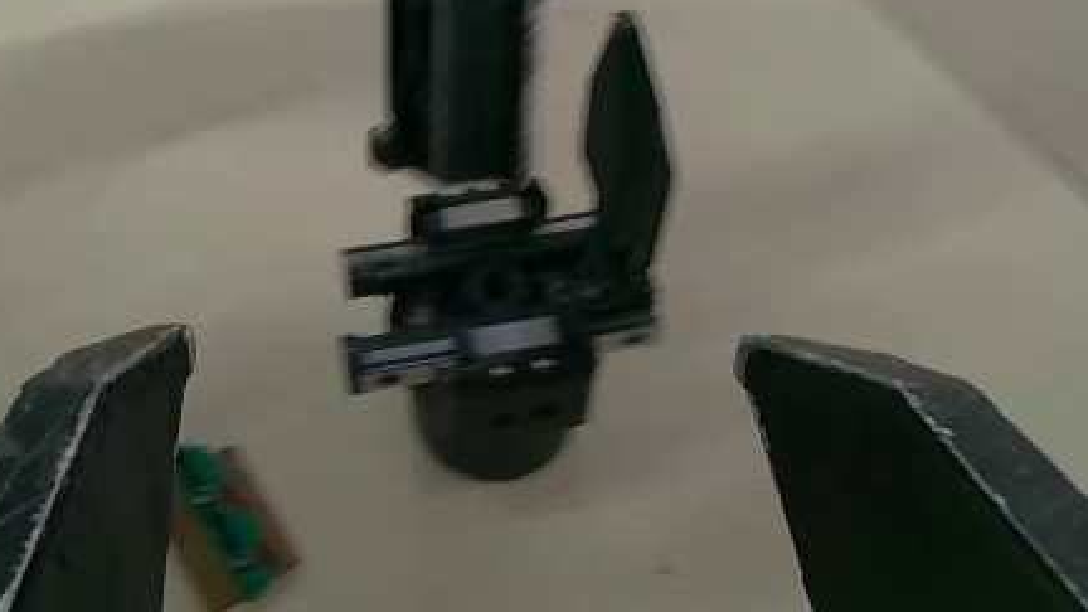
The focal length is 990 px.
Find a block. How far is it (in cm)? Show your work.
Position in the image: (220, 525)
Endpoints: (185, 444), (259, 599)
Apparent size = sqrt((259 - 185)^2 + (599 - 444)^2) = 172 px
Actual size: about 4.6 cm
Distance = focal length * actual size / apparent size = 990 * 4.6 / 172 = 26.5 cm
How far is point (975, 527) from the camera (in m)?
0.07
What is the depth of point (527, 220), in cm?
22.3
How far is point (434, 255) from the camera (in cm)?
22.3
